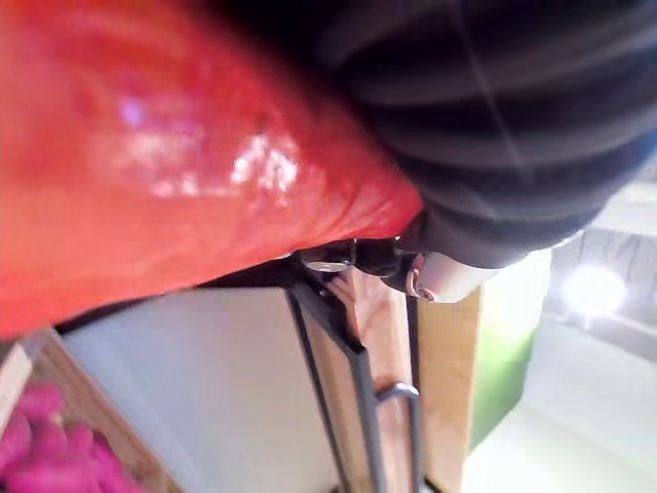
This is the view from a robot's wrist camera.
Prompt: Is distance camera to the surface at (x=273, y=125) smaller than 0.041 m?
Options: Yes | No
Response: No

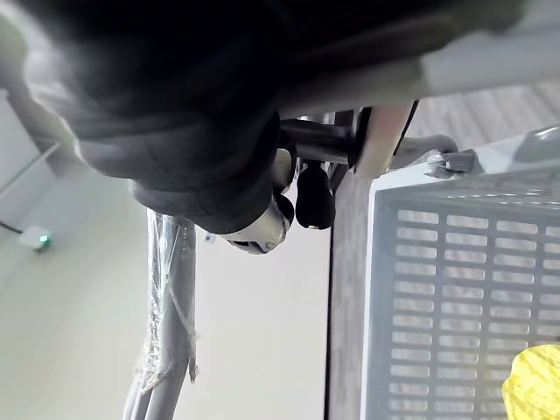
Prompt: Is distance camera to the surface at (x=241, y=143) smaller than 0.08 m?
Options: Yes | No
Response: Yes

